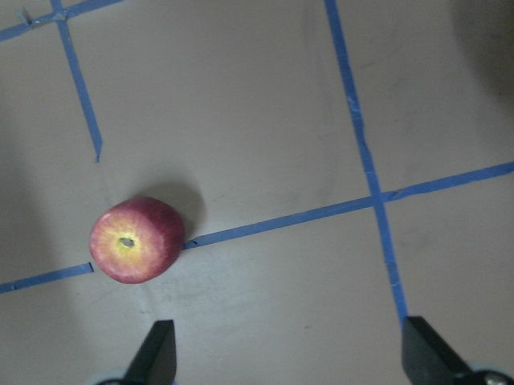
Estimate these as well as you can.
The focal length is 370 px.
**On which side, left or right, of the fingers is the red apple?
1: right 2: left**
2

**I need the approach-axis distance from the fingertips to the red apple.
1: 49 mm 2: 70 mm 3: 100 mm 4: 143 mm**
4

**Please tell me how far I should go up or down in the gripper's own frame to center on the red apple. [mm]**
Up: 4 mm

